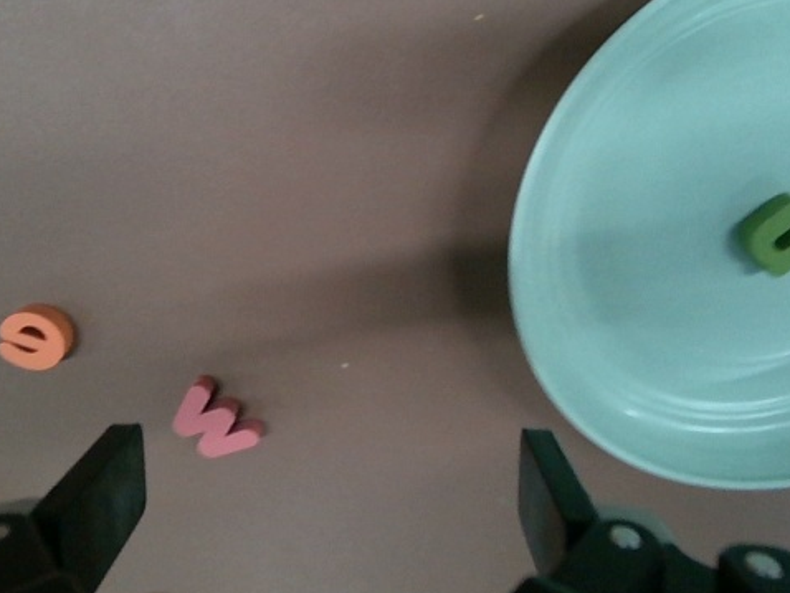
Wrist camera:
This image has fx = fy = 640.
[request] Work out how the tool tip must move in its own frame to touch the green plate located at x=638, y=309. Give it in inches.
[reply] 4 inches to the right / 1 inch up / 3 inches forward
